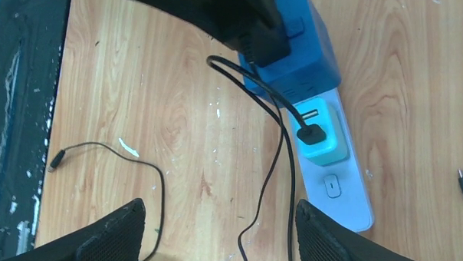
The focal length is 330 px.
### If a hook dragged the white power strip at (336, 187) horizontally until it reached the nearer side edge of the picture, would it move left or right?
right

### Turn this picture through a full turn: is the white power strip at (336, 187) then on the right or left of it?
right

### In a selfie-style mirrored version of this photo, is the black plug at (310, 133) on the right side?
no

